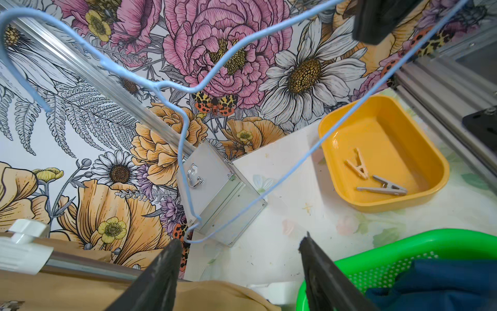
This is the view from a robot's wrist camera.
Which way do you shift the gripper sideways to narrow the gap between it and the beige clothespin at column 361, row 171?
right
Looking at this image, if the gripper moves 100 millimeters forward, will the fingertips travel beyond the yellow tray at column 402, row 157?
no
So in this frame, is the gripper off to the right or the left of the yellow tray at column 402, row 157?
left
